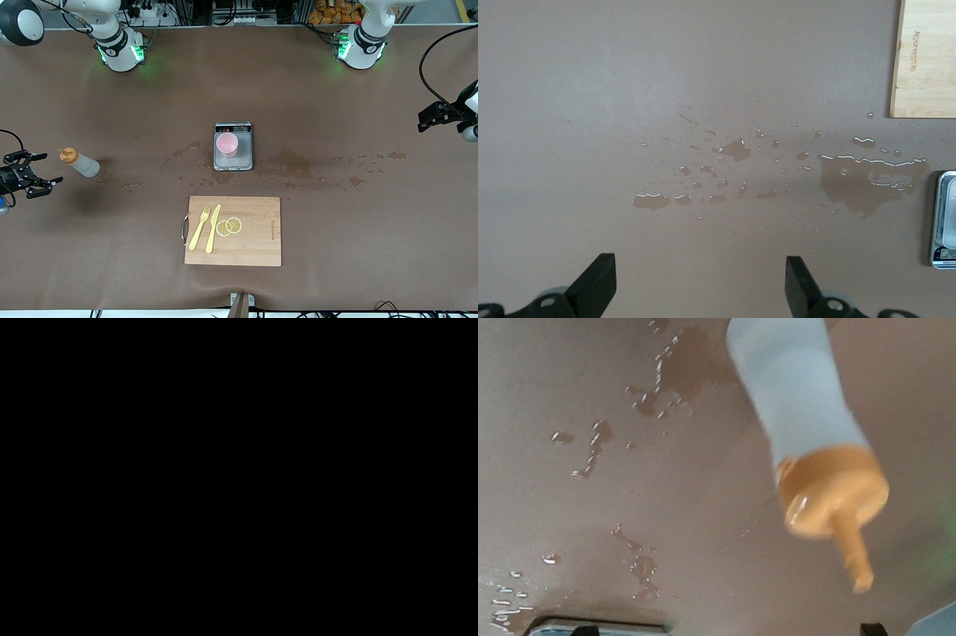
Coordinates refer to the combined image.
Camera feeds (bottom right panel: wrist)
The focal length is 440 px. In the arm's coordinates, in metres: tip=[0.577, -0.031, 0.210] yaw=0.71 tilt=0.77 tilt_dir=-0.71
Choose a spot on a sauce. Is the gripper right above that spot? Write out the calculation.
Sauce: pixel (798, 435)
Going straight down, the gripper lands at: (694, 322)
Gap right in the picture: about 0.045 m
Gap up in the picture: about 0.008 m, ignoring height (the point only appears below the landing spot because of the viewpoint)
Picture right, in the arm's axes = (cos(yaw), sin(yaw)) = (cos(0.71), sin(0.71)) = (0.758, 0.652)
Picture up, in the arm's axes = (-sin(yaw), cos(yaw)) = (-0.652, 0.758)
Move = gap right * picture right + gap up * picture up = 0.045 * (0.758, 0.652) + 0.008 * (-0.652, 0.758) = (0.029, 0.035) m
Target = tip + move = (0.577, -0.031) + (0.029, 0.035) = (0.606, 0.004) m
Distance to move = sqrt(0.029^2 + 0.035^2) = 0.045 m
Lined up (within 0.02 m)? 0.045 >= 0.02, so no
